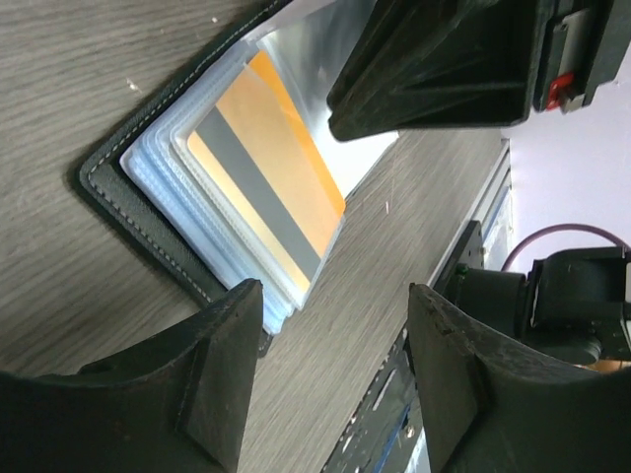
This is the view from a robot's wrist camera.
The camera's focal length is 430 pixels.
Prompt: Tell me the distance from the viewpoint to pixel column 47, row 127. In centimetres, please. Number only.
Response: 11.5

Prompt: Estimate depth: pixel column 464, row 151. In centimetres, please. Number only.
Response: 42.5

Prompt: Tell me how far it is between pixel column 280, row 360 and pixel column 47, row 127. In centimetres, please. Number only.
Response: 13.4

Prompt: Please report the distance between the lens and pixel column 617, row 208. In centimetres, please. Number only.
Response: 56.8

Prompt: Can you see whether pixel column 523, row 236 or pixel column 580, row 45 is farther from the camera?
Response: pixel column 523, row 236

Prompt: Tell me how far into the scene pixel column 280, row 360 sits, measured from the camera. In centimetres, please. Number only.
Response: 20.2

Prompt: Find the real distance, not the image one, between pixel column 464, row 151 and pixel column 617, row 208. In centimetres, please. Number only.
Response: 31.1

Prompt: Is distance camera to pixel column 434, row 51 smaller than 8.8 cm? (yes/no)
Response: No

